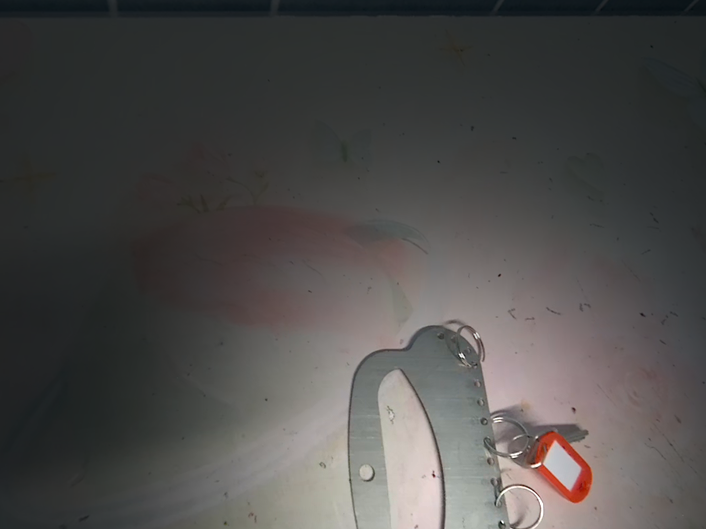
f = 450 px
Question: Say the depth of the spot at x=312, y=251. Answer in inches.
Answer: 10.9 inches

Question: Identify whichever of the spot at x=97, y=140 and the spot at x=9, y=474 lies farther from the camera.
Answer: the spot at x=97, y=140

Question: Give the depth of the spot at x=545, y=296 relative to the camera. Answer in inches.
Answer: 12.8 inches

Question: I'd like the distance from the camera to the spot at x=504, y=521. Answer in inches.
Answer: 9.5 inches

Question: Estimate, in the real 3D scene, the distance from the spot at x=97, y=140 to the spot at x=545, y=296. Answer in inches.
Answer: 11.7 inches

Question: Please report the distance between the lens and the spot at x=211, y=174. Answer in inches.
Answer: 10.9 inches

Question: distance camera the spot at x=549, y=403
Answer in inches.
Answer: 11.3 inches

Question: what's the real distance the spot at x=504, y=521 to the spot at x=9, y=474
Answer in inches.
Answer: 9.6 inches

